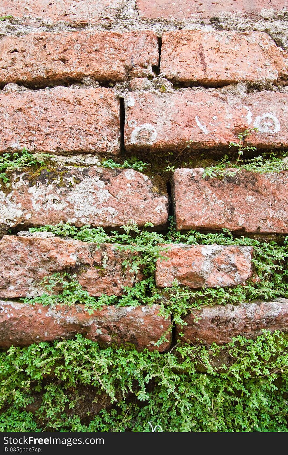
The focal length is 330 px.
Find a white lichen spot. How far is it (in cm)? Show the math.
Position in the image: (144, 135)
Opposite edges: (131, 138), (156, 131)
Apparent size = sqrt((156 - 131)^2 + (138 - 131)^2) = 26 px
True size: about 4.0 cm
Distance = focal length * true size / apparent size = 330 * 4.0 / 26 = 50.8 cm
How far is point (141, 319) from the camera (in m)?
0.433
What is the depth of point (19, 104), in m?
0.526
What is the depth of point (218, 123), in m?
0.514
